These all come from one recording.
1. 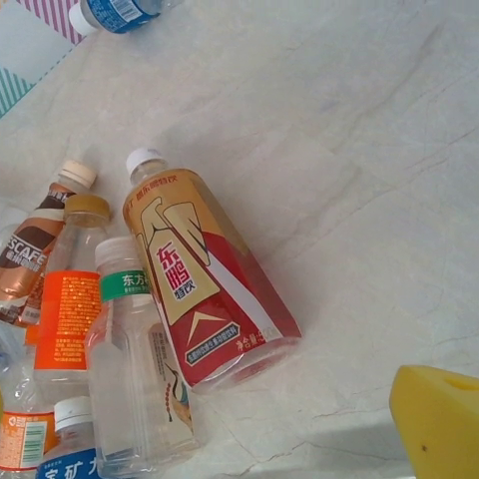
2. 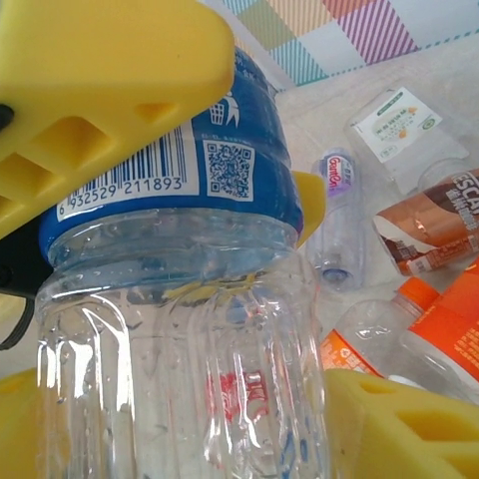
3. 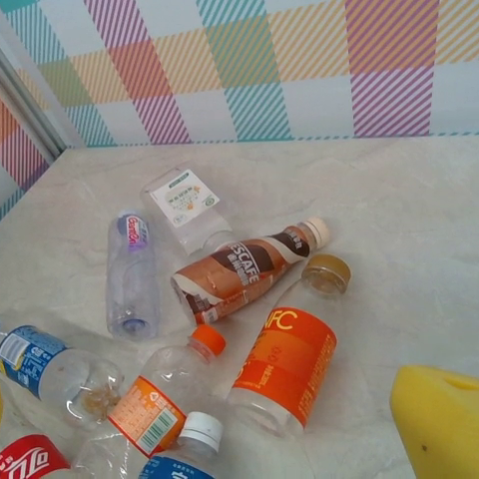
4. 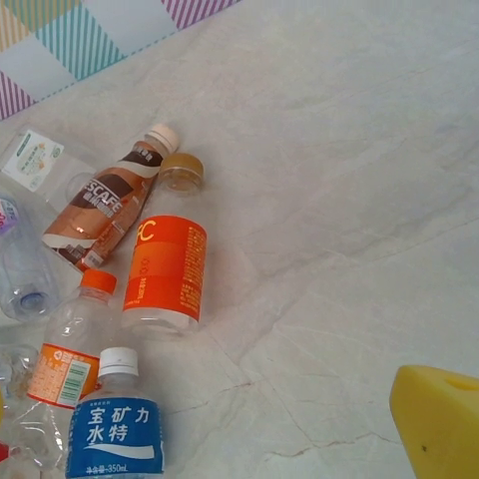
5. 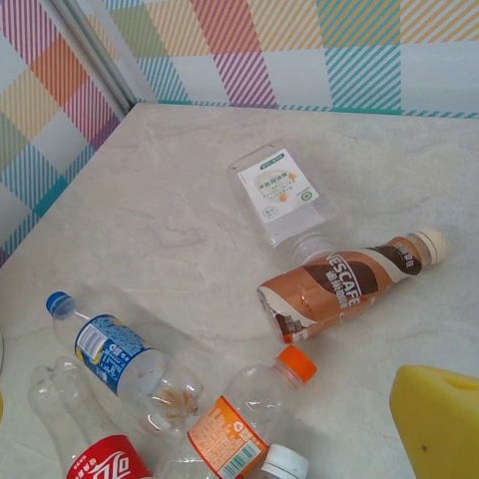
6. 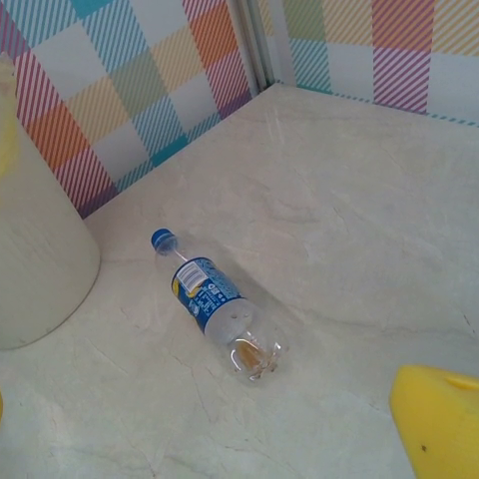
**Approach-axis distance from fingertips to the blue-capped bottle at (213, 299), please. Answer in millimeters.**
248 mm

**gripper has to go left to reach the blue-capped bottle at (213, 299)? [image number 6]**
No

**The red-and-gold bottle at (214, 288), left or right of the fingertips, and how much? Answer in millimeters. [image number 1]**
Right 12 mm

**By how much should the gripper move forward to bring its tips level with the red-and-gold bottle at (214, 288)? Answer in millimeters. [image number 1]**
116 mm

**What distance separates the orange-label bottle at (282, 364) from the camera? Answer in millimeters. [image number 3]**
279 mm

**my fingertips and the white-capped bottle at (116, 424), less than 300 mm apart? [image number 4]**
Yes

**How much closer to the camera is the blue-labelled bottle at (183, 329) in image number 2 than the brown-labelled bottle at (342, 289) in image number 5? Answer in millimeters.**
255 mm

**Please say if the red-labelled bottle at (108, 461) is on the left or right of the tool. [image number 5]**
Left

